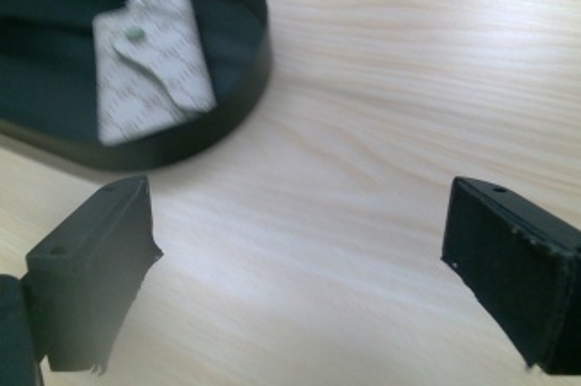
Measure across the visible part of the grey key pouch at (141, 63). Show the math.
Actual span ≈ 6.2 cm
Endpoints: (97, 74), (203, 48)
Span in pixels = √((203 − 97)² + (74 − 48)²) = 109 px
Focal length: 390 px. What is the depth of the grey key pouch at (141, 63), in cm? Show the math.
Depth = focal length × actual span / span in pixels = 390 × 6.2 / 109 = 22.2 cm
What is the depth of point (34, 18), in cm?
28.1
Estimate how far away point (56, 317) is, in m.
0.066
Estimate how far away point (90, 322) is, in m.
0.068
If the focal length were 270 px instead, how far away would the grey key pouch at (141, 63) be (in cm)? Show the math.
Depth = focal length × actual span / span in pixels = 270 × 6.2 / 109 = 15.4 cm
